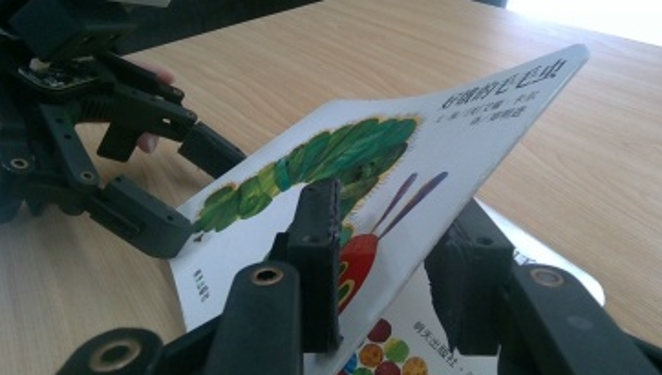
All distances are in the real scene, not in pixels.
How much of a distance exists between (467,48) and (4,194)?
0.411 metres

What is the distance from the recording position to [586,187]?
24.4cm

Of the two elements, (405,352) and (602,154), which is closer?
(405,352)

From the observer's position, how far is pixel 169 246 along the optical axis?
0.184m

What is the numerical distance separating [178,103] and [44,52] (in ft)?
0.262

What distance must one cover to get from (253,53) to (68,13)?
28.0 cm

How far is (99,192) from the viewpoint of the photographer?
0.177 metres

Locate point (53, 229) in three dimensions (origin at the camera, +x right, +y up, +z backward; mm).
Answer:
(-168, -26, -248)

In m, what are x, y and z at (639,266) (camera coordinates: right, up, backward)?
(0.160, -0.041, -0.197)

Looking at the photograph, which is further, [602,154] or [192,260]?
[602,154]

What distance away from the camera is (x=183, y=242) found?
0.622ft

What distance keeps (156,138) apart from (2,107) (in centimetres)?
8.4

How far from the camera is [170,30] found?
3.628 ft

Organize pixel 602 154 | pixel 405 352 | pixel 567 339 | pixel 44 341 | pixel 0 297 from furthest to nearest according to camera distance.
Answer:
pixel 602 154
pixel 0 297
pixel 44 341
pixel 405 352
pixel 567 339

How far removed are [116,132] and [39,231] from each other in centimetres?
7.7

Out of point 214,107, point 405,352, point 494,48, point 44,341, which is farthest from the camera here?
point 494,48

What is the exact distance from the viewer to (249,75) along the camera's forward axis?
1.310 feet

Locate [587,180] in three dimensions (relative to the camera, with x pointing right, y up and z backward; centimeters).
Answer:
(16.7, 0.5, -24.9)

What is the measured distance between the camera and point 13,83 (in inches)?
7.11

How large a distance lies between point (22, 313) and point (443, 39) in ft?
1.443

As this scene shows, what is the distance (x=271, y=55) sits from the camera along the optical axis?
43.8cm

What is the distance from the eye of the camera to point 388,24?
0.494m

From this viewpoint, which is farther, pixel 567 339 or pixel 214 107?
pixel 214 107
